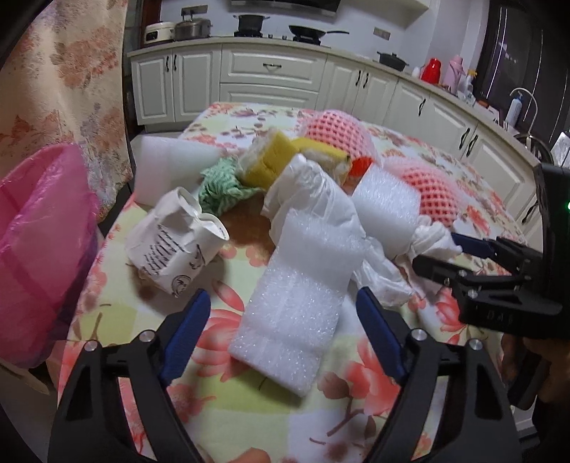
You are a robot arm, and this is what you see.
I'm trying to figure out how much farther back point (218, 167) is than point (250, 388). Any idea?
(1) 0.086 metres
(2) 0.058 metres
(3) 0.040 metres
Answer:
(1) 0.086 metres
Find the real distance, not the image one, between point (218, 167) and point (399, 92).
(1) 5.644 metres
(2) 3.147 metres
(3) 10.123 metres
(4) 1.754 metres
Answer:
(4) 1.754 metres
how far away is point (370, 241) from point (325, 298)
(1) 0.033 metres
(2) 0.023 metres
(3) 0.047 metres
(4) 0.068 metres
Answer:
(4) 0.068 metres
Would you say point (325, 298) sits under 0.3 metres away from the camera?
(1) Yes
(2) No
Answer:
(1) Yes
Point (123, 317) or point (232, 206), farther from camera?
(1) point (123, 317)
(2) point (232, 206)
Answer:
(2) point (232, 206)
